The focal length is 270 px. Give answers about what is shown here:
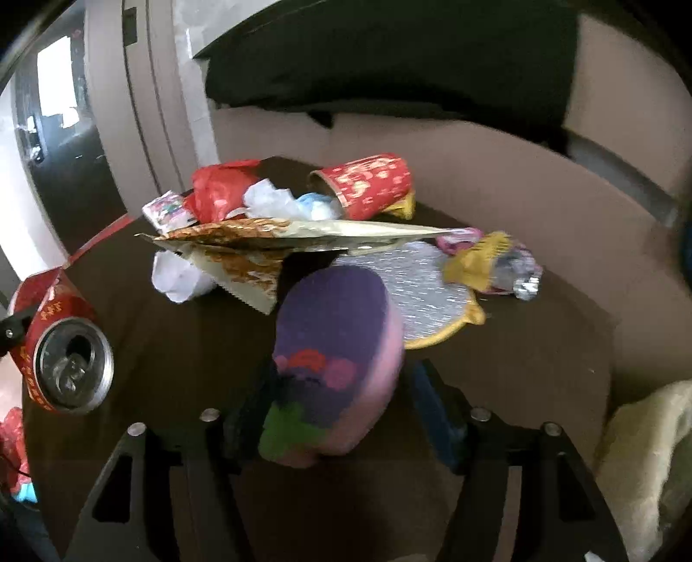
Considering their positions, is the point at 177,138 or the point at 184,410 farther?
the point at 177,138

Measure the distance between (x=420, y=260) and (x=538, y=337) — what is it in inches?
4.46

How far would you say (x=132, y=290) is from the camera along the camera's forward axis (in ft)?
0.666

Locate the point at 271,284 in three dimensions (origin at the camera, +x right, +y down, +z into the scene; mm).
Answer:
(-52, -6, 186)

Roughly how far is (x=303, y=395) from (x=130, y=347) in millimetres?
162

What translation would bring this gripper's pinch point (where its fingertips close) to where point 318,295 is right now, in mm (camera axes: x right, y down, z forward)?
(-15, -35, 13)

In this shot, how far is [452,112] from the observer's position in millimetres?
200

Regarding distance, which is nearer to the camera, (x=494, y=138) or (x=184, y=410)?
(x=184, y=410)

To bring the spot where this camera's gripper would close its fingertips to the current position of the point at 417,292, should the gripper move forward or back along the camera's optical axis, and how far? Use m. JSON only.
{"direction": "forward", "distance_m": 0.049}

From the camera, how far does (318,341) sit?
0.401 feet

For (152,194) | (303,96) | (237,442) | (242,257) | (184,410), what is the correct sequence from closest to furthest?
(237,442) → (184,410) → (242,257) → (303,96) → (152,194)

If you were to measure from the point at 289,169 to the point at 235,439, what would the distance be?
40.1cm

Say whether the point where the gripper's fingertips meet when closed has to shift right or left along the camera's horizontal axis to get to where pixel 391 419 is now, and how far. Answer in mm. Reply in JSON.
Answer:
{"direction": "right", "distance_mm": 24}

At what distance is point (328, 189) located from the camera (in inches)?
9.05

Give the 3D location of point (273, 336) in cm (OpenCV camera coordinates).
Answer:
(-4.7, 2.9, 17.1)

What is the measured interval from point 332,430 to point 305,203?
175 mm

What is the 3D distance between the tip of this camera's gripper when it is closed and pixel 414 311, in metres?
0.064

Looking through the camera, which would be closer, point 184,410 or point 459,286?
point 184,410

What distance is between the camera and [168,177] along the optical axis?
0.601 metres

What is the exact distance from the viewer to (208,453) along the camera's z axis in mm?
56

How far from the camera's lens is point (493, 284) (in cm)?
15.1

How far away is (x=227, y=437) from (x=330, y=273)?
4.07 inches

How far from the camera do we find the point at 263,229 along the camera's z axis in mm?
118

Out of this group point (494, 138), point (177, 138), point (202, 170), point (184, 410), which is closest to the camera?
point (184, 410)

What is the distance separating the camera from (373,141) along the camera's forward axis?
0.297m

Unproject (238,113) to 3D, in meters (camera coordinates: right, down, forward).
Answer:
(-0.235, -0.398, 0.457)

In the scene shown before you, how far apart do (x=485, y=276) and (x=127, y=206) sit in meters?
0.847
